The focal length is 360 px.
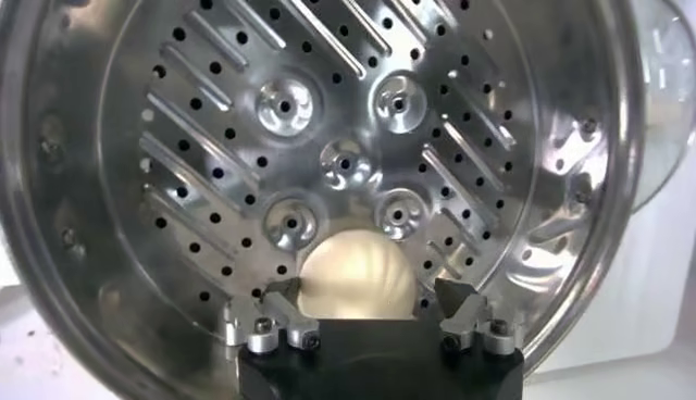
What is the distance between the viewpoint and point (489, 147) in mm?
247

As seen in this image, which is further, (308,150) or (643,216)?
(643,216)

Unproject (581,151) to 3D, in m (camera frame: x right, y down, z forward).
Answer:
(0.138, -0.030, 0.213)

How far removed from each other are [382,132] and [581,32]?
12.0cm

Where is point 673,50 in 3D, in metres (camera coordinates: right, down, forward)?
(0.397, -0.186, 0.437)

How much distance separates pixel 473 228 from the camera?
255 millimetres

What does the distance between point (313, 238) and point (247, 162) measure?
6.5cm

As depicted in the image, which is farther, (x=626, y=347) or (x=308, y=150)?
(x=626, y=347)

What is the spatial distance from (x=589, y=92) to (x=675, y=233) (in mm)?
458

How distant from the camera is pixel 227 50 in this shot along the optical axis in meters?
0.205

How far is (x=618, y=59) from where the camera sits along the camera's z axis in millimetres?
176

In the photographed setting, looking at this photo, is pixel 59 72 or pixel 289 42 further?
pixel 289 42

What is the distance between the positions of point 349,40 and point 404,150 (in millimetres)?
77

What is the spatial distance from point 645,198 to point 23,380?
75.3 cm

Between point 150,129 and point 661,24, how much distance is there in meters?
0.564

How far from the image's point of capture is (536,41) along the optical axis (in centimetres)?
21.3

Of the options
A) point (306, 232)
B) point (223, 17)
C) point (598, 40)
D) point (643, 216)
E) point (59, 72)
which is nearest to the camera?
point (59, 72)

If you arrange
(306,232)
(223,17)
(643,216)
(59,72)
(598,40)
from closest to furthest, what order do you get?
(59,72), (598,40), (223,17), (306,232), (643,216)

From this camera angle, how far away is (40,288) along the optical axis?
6.01 inches

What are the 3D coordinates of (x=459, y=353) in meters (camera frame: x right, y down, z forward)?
(0.043, 0.062, 0.143)

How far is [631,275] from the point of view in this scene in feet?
1.641

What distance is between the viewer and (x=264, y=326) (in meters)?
0.147

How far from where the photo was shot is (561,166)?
227 mm
